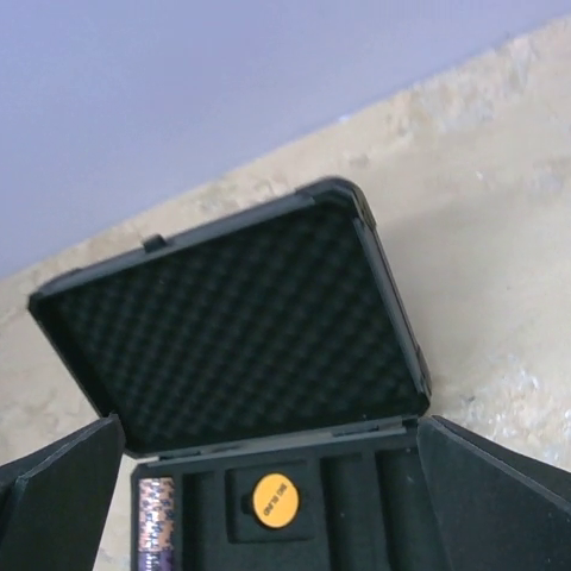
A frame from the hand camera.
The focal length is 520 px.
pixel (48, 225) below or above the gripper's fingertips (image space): above
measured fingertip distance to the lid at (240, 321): 0.31 m
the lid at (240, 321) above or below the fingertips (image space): above
